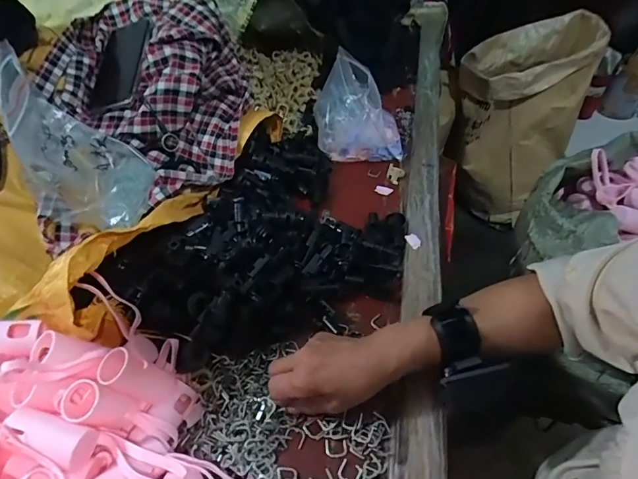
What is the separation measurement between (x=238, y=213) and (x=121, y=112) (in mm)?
228

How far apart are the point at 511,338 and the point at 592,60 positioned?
3.249ft

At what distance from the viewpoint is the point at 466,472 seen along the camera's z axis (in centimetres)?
50.7

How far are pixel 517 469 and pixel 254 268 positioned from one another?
394 mm

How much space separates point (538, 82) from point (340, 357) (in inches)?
39.08

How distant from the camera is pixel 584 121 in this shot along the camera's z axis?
1376 millimetres

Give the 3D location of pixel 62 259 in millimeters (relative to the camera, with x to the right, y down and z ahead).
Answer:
(-216, 17, 357)

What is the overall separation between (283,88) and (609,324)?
673 mm

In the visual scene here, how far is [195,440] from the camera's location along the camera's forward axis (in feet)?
1.288

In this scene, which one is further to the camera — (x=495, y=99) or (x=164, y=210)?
(x=495, y=99)

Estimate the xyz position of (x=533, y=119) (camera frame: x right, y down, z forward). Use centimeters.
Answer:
(58.8, -33.0, 116.5)

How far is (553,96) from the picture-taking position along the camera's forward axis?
110.5 cm

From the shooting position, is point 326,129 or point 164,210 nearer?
point 164,210

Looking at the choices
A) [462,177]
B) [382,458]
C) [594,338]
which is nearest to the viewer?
[594,338]

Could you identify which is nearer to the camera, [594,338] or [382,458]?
[594,338]

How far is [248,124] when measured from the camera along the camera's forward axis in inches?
24.08

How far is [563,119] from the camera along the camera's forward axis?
3.959ft

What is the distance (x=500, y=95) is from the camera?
1083mm

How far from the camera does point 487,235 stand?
1.408 metres

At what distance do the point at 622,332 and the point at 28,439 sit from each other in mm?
443

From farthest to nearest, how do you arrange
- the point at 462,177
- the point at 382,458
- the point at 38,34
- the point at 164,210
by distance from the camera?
the point at 462,177 → the point at 38,34 → the point at 164,210 → the point at 382,458

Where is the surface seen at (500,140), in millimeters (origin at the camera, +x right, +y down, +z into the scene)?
(523, -284, 1225)

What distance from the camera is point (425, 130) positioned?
69.2cm
